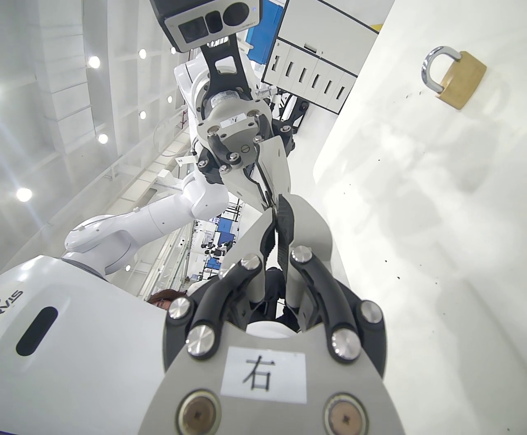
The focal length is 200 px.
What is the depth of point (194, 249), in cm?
513.0
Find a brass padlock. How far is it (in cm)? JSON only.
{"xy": [457, 80], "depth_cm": 17.0}
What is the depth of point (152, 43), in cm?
373.5
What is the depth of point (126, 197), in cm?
453.2
